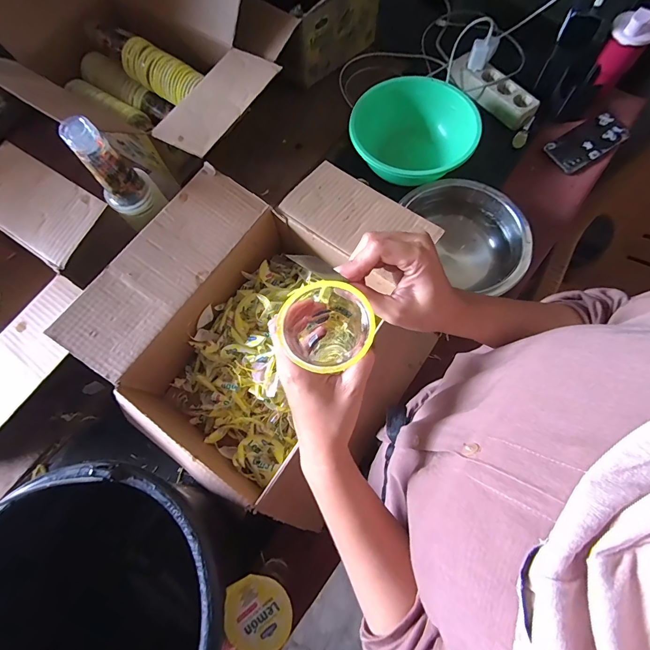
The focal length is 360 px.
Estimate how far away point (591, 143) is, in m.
0.70
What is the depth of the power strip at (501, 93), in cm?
74.0
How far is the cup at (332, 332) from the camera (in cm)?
31.2
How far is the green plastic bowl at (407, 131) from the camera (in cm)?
68.1
